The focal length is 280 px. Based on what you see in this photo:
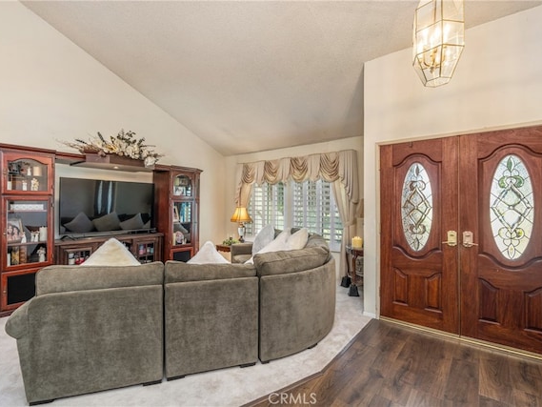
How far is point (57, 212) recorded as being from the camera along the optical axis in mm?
4082

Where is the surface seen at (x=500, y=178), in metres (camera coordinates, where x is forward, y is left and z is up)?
(2.71, -2.18, 0.24)

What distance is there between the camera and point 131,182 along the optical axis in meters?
4.91

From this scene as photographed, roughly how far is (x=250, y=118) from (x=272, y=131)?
1.65ft

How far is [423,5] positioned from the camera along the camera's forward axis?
1.66 m

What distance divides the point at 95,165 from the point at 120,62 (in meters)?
1.70

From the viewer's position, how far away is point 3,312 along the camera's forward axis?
3208 mm

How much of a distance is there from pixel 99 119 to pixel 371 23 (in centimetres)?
427

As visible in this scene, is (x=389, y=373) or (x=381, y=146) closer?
(x=389, y=373)

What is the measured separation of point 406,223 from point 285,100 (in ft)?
8.23

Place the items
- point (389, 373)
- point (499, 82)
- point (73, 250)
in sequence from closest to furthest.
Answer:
point (389, 373), point (499, 82), point (73, 250)

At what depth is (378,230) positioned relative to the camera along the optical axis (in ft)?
11.1

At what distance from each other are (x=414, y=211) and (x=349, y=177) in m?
1.72

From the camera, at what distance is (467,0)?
256cm

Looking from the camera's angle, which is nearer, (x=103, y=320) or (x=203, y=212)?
(x=103, y=320)

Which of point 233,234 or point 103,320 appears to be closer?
point 103,320

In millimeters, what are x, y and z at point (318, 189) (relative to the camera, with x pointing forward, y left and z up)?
(5347, -907, 277)

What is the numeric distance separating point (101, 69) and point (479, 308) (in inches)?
242

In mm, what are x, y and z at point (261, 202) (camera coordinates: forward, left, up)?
(6113, 222, 24)

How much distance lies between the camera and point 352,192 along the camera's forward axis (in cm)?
472

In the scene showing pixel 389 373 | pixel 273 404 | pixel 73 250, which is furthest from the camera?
pixel 73 250

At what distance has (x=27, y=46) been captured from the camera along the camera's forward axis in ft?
12.2

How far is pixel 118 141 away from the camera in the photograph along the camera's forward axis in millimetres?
4117
